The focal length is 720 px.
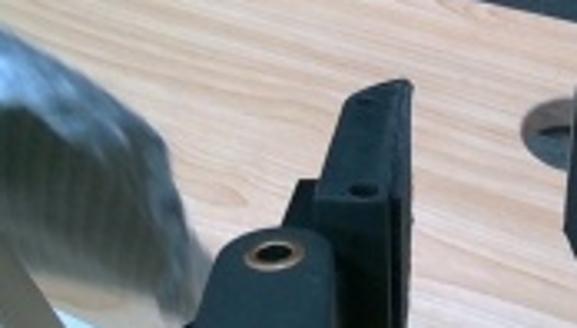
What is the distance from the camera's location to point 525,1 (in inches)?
57.67

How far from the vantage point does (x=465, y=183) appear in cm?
28.8

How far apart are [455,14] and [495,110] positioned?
0.269 feet

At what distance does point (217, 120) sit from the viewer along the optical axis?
0.341 meters

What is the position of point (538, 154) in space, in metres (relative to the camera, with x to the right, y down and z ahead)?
(0.106, -0.004, 0.294)

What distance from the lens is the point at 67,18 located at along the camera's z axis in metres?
0.425

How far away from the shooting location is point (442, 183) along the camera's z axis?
291 millimetres

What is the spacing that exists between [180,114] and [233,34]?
0.066m

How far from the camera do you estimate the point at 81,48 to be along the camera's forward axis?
40.1cm

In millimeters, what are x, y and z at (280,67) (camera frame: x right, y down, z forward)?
(-3, -48, 364)

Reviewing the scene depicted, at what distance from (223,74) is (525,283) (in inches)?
7.29

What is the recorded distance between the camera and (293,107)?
34.0cm

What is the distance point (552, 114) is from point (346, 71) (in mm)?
102

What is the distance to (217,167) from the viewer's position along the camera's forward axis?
0.318m

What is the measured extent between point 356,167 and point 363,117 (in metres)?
0.015

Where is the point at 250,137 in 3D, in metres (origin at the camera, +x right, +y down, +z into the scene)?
(-0.015, -0.012, 0.329)

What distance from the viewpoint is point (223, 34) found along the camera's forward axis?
0.392 meters
